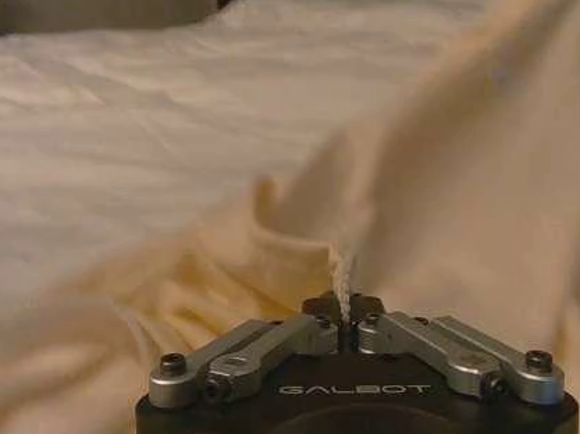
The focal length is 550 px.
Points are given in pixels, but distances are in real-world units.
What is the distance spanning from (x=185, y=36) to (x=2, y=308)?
44.99 inches

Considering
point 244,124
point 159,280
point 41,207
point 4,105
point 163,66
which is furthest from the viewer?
point 163,66

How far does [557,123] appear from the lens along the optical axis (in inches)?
12.45

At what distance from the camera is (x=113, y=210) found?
411 millimetres

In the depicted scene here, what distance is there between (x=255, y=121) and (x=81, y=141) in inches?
7.33

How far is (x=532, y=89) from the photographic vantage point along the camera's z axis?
322mm

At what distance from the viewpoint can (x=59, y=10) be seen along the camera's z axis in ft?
10.597

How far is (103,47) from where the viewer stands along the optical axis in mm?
1185

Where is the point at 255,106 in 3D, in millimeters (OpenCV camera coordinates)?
(-42, -135, 663)

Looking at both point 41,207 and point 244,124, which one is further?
point 244,124

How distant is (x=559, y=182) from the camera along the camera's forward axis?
0.309 metres

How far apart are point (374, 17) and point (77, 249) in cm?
96.8

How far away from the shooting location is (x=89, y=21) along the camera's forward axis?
331.6 centimetres

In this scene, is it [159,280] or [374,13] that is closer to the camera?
[159,280]

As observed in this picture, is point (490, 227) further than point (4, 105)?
No

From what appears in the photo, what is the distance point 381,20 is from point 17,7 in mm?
2758

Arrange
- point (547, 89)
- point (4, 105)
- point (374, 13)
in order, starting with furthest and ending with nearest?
point (374, 13)
point (4, 105)
point (547, 89)

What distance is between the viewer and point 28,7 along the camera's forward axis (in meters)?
3.134

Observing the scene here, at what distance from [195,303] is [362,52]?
74.2cm

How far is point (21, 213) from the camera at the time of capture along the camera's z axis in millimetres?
416

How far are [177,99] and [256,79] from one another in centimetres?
12.1

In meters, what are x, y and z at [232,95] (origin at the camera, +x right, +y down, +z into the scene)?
(-0.073, -0.157, 0.699)

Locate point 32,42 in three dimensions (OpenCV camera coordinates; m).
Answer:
(-0.612, -0.417, 1.293)
